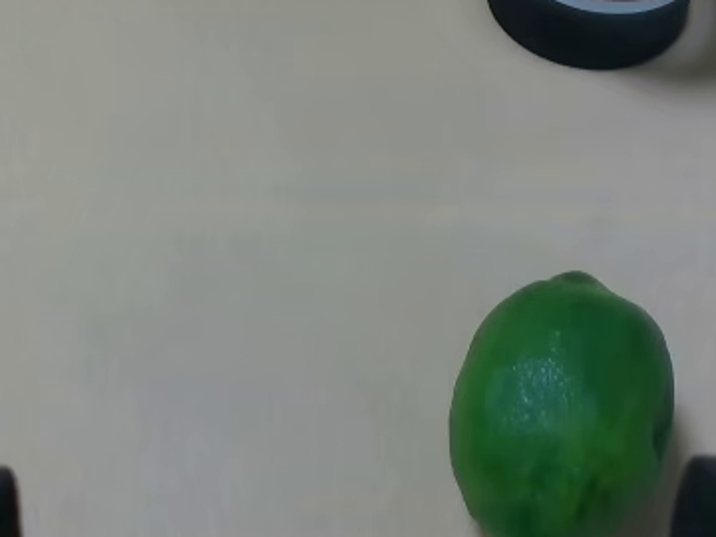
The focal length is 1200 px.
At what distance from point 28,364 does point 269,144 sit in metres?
0.121

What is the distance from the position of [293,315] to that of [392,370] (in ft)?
0.126

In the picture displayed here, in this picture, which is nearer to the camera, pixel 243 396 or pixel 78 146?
pixel 243 396

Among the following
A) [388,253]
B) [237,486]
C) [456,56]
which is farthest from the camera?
[456,56]

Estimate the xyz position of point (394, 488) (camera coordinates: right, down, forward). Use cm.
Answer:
(1.1, 6.6, 36.5)

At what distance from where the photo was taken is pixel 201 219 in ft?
1.380

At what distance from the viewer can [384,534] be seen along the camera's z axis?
1.170 ft

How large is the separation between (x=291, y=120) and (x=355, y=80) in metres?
0.032

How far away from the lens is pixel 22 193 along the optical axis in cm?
42.3

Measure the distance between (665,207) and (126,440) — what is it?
0.205 metres

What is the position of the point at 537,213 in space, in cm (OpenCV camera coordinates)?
(6.3, -1.9, 42.9)

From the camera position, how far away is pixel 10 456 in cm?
36.4

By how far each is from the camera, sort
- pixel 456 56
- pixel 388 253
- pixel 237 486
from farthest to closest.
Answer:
pixel 456 56, pixel 388 253, pixel 237 486

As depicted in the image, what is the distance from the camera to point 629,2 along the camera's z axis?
430 millimetres

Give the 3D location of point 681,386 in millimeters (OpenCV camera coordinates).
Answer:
(103, 38, 391)

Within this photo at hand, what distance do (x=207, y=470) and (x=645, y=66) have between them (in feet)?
0.773

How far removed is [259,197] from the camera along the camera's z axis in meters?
0.427

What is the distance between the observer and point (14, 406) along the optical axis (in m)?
0.374

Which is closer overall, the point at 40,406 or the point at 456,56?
the point at 40,406

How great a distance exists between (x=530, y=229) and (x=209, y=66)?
140 millimetres

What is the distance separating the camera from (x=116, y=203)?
42.2 centimetres

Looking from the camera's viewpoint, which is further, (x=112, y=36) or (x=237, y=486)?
(x=112, y=36)

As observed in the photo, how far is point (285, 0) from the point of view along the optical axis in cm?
48.6
